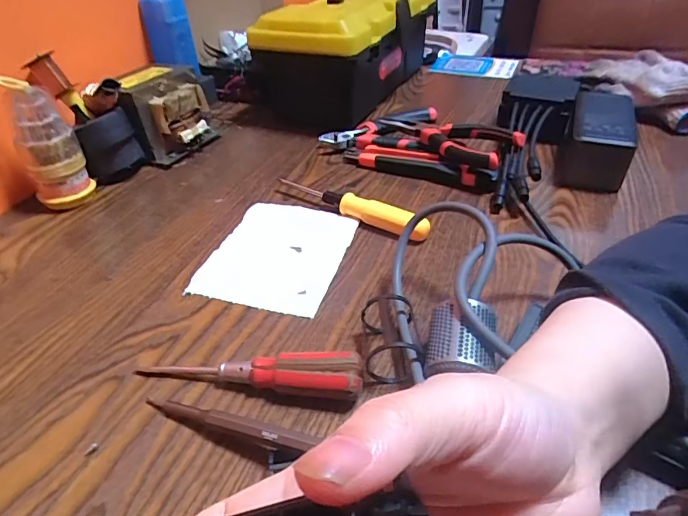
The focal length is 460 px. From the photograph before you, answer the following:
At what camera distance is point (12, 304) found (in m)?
0.339

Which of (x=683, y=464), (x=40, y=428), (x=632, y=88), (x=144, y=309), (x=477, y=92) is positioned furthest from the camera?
(x=477, y=92)

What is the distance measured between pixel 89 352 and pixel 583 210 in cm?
40.7

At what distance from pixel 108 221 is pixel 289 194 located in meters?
0.170

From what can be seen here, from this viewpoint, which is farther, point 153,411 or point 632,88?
point 632,88

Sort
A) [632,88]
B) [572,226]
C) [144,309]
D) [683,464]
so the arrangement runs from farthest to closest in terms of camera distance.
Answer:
[632,88]
[572,226]
[144,309]
[683,464]

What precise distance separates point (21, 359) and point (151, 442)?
119 mm

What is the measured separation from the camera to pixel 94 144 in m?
0.449

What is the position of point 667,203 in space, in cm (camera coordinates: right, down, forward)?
(29.0, -4.9, 41.2)

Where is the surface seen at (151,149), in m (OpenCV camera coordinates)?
(-0.209, -0.118, 0.499)

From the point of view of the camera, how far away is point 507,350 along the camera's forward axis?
244 millimetres

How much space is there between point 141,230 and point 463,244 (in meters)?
0.282

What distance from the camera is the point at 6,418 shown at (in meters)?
0.267

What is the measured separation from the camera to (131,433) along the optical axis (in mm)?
256

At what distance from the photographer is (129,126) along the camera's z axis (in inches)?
18.74

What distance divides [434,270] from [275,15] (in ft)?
1.070

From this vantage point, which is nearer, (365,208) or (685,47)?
(365,208)

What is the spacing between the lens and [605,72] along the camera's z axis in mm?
564

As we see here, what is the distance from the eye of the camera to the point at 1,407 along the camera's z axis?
27.3cm

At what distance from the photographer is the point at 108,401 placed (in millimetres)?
273

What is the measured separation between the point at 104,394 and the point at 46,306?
107 millimetres

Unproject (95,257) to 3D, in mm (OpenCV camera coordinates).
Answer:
(-208, 0, 384)

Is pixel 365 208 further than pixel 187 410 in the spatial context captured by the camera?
Yes
